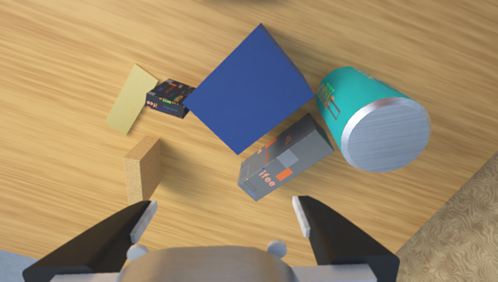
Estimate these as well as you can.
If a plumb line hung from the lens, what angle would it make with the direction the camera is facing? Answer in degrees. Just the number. 28
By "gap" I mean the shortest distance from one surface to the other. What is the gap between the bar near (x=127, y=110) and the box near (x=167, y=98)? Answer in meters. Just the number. 0.011
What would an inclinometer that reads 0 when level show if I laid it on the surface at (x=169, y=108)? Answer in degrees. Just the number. 0
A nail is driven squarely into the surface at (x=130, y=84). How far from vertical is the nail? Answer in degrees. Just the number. 0
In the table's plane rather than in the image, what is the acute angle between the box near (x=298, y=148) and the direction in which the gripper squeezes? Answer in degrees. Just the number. 42
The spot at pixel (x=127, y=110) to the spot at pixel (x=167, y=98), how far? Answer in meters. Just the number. 0.106
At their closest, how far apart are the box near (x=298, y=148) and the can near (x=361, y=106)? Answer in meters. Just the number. 0.012
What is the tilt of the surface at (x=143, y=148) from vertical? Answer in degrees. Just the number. 0
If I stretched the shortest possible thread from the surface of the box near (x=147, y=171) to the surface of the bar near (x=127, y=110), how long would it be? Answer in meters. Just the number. 0.021
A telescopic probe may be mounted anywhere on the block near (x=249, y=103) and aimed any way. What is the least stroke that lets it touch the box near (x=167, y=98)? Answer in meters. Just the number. 0.009
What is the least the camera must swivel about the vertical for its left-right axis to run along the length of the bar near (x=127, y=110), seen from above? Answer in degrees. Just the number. 52
